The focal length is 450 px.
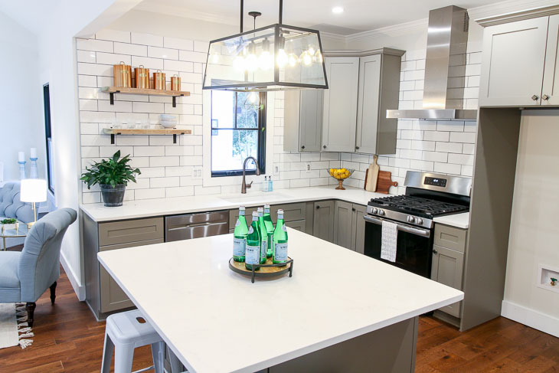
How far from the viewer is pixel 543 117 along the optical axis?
365 cm

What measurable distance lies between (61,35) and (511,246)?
4.55 meters

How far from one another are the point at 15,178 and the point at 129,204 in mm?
3347

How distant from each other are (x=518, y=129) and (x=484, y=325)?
5.61 ft

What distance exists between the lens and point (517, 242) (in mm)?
3910

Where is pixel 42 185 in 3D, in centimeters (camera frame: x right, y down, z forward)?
(-248, -1, 468)

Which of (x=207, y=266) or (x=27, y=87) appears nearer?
(x=207, y=266)

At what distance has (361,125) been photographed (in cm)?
488

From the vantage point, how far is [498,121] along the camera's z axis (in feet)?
11.9

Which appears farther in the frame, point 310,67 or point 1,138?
point 1,138

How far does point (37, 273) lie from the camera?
3.54 metres

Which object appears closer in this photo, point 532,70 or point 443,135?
point 532,70

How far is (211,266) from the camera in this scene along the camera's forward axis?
95.3 inches

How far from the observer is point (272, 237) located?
2.30m

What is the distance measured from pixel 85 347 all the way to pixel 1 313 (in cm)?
107

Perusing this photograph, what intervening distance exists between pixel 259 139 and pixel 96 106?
1.79m

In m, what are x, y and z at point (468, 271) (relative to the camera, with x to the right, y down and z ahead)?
(1.54, 0.69, 3.65)

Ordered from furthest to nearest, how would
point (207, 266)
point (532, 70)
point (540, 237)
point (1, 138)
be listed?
1. point (1, 138)
2. point (540, 237)
3. point (532, 70)
4. point (207, 266)

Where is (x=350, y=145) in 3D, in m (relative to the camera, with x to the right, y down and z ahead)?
(0.79, -0.46, 4.98)

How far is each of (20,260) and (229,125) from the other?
7.71 ft

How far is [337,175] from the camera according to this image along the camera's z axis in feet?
17.3

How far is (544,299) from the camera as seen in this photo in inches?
147

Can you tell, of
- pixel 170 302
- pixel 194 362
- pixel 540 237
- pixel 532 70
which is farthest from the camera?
pixel 540 237
